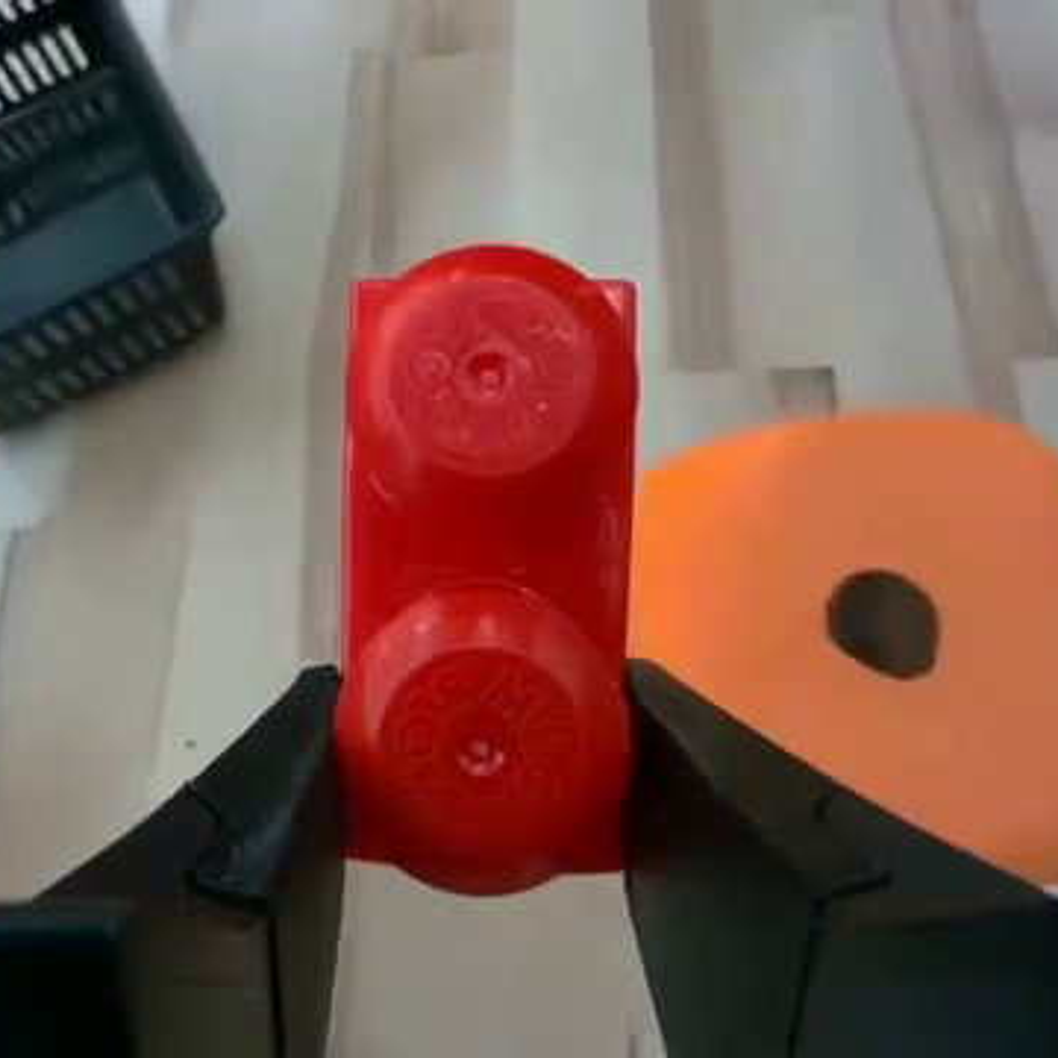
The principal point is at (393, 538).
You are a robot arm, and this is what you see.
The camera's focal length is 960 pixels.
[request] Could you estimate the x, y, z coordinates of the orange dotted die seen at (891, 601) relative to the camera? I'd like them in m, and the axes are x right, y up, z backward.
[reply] 0.080, -0.010, -0.151
